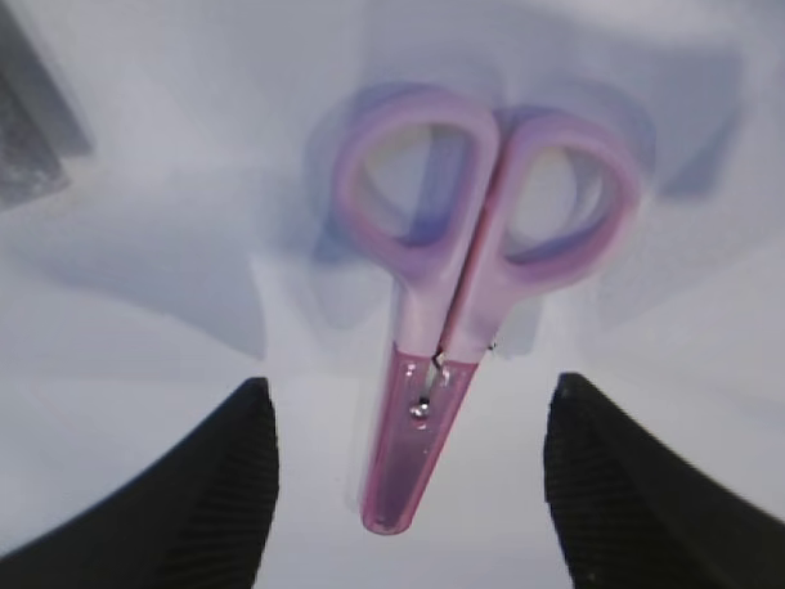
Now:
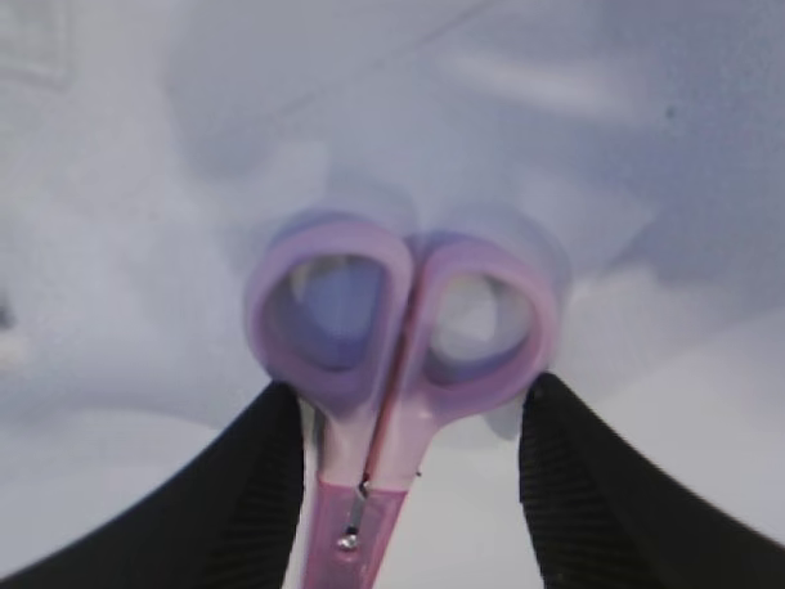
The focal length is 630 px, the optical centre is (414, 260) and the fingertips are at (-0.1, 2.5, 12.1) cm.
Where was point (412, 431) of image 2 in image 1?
[487, 305]
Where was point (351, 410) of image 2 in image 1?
[430, 281]
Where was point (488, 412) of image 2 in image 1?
[563, 291]
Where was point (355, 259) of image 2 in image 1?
[442, 133]
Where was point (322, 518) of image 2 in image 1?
[396, 386]
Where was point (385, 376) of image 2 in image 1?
[465, 248]
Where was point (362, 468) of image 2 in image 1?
[437, 339]
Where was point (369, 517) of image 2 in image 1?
[441, 388]
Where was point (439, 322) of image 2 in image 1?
[521, 197]
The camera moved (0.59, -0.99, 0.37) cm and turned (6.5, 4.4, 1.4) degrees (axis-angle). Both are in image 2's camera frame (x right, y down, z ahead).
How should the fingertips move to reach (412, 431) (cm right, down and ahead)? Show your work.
In image 1: (487, 305)
Lens distortion: small
With the camera's turn undone = (487, 305) rotated by (-6.5, -4.4, -1.4) degrees = (441, 376)
Parallax in y = 376 - 431 = -55 px
Pixels from centre = 376 - 260 = 116 px
Depth = (focal length * move down - pixels from centre * move ahead) / parallax = (630 * (-0.99) - 116 * 0.37) / (-55) = (-623.7 - 42.92) / (-55) = -666.62 / (-55) = 12.1 cm
Right of the camera = (x - centre x) * depth / focal length = (412 - 414) * 12.1 / 630 = 0.0 cm
Down from the camera = (y - centre y) * depth / focal length = (431 - 260) * 12.1 / 630 = 3.3 cm
From the fingertips = (right, down, depth) - fingertips = (0.0, 3.3, 12.1) - (-0.1, 2.5, 12.1) = (0.1, 0.8, 0.0) cm
Would closing now pinch that exact spot? yes
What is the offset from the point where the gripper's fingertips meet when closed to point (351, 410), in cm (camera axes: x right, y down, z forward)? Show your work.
In image 1: (430, 281)
Lens distortion: small
With the camera's turn undone = (430, 281) rotated by (-6.5, -4.4, -1.4) degrees = (383, 353)
Parallax in y = 353 - 410 = -57 px
Pixels from centre = 353 - 260 = 93 px
Depth = (focal length * move down - pixels from centre * move ahead) / parallax = (630 * (-0.99) - 93 * 0.37) / (-57) = (-623.7 - 34.41) / (-57) = -658.11 / (-57) = 11.5 cm
Right of the camera = (x - centre x) * depth / focal length = (351 - 414) * 11.5 / 630 = -1.1 cm
Down from the camera = (y - centre y) * depth / focal length = (410 - 260) * 11.5 / 630 = 2.7 cm
From the fingertips = (right, down, depth) - fingertips = (-1.1, 2.7, 11.5) - (-0.1, 2.5, 12.1) = (-1.0, 0.2, -0.6) cm
Would closing now pinch that exact spot? yes
